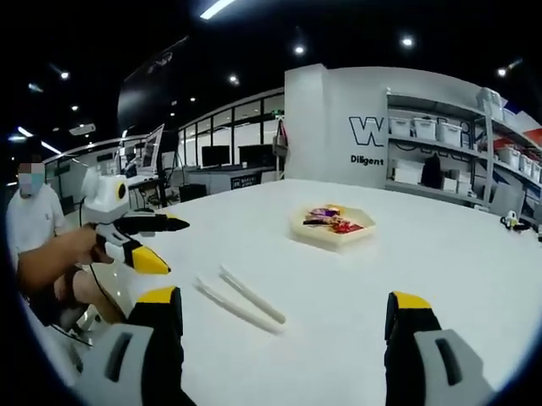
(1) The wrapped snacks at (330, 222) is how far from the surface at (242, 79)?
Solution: I'd say 3926 mm.
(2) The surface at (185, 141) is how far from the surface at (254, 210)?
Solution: I'd say 6213 mm.
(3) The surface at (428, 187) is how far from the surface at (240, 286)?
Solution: I'd say 2267 mm.
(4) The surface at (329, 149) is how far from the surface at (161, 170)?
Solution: I'd say 2422 mm.
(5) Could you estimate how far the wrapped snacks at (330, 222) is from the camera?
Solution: Around 386 mm.
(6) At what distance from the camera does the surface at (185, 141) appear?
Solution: That's 5237 mm.
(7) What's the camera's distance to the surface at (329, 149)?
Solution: It's about 2600 mm away.
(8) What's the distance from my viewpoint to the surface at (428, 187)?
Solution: About 1554 mm from the camera.
